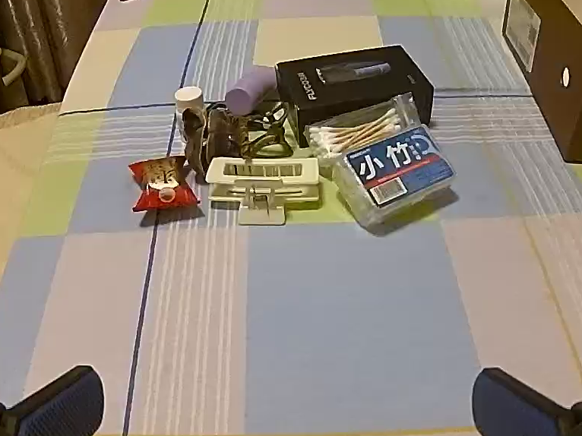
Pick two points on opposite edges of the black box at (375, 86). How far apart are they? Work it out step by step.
Actual size ≈ 13.7 cm
Opposite edges: (277, 92), (431, 83)
Size in pixels = √((431 − 277)² + (92 − 83)²) = 154 px
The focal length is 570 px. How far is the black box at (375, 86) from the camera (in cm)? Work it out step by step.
Distance = focal length × actual size / size in pixels = 570 × 13.7 / 154 = 50.7 cm
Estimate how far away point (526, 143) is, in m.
0.489
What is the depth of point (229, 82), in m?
0.562
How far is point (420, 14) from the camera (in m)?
0.655
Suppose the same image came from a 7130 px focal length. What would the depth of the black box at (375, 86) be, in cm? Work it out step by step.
Distance = focal length × actual size / size in pixels = 7130 × 13.7 / 154 = 634.3 cm
